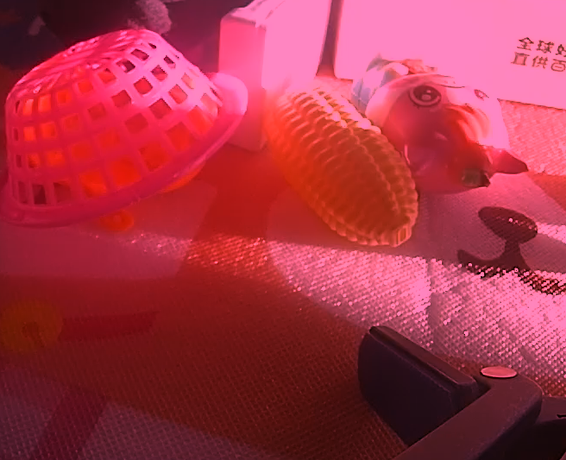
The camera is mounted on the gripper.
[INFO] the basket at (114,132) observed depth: 15.5 centimetres
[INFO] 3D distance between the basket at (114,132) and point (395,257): 9.0 centimetres
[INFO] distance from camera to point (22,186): 16.5 centimetres
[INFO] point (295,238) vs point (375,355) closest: point (375,355)
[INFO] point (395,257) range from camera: 19.2 centimetres
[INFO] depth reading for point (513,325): 17.9 centimetres
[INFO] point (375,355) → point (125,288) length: 6.9 centimetres
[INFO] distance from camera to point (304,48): 23.6 centimetres
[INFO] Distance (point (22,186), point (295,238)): 8.0 centimetres
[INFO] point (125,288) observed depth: 16.9 centimetres
